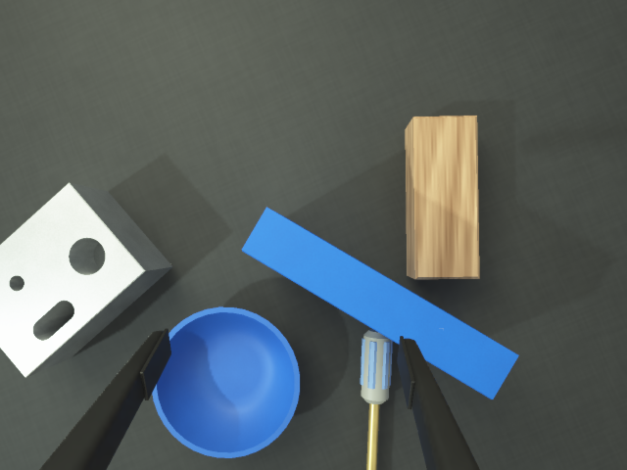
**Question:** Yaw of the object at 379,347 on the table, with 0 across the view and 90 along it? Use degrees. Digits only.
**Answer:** 87

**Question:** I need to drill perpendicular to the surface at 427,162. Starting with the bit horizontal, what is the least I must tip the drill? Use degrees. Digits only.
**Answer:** 90

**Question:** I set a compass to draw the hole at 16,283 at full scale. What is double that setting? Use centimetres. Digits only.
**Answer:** 0.8

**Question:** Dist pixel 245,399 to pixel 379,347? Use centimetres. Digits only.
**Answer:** 8.9

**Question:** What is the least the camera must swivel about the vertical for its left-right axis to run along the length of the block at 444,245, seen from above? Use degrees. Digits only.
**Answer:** 90

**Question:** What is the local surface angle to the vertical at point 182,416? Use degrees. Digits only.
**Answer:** 27

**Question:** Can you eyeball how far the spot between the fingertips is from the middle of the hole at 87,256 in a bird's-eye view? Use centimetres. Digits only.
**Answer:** 11.9

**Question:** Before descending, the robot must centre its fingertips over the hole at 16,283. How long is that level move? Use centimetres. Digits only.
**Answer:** 15.6

